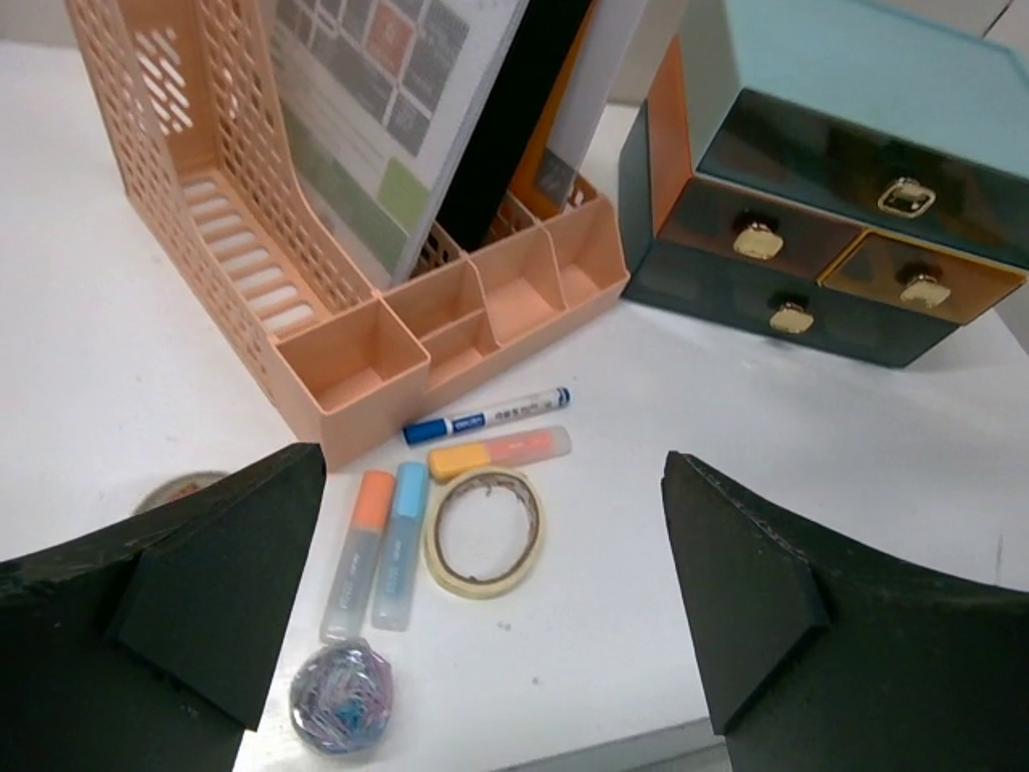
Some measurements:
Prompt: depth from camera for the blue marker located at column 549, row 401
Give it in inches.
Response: 20.7 in

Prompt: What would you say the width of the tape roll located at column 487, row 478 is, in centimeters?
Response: 8.6 cm

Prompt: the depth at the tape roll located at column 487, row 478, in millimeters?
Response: 480 mm

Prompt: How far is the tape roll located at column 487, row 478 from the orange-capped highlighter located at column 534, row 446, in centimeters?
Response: 4.7 cm

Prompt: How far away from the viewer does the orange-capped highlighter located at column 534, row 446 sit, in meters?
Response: 0.500 m

